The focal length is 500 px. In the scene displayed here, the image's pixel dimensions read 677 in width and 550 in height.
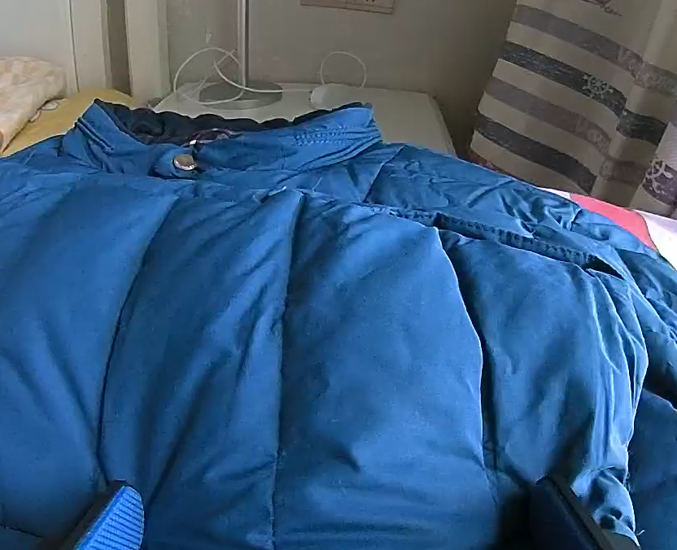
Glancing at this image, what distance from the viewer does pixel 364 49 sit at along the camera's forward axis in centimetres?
93.3

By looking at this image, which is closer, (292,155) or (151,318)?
(151,318)

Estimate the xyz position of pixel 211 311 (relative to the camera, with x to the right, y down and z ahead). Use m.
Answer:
(-0.033, 0.009, 0.130)

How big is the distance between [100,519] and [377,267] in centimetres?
9.4

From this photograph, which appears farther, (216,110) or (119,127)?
(216,110)

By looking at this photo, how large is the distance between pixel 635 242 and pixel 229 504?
24.4cm

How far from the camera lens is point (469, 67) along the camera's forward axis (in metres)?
0.940

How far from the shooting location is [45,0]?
0.819 metres

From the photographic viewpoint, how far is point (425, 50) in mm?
928

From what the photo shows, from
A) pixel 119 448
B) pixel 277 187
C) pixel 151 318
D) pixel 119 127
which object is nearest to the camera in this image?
pixel 119 448

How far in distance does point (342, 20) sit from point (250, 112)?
0.947ft

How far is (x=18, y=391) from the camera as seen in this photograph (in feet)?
0.377

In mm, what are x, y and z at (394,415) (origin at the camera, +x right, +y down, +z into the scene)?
(13, 31, 110)

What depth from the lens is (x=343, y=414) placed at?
0.360 feet

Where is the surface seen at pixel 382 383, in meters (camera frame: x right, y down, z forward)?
(0.010, 0.025, 0.114)

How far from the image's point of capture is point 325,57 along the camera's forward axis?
945 mm

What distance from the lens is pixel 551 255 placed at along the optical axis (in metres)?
0.175

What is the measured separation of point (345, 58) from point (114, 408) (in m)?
0.951

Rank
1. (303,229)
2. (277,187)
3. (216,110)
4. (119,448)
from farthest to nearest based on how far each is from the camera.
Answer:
(216,110) > (277,187) > (303,229) > (119,448)

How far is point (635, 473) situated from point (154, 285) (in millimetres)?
150

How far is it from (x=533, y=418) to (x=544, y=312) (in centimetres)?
3.3

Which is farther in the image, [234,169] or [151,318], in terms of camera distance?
[234,169]

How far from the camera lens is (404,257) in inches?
5.63
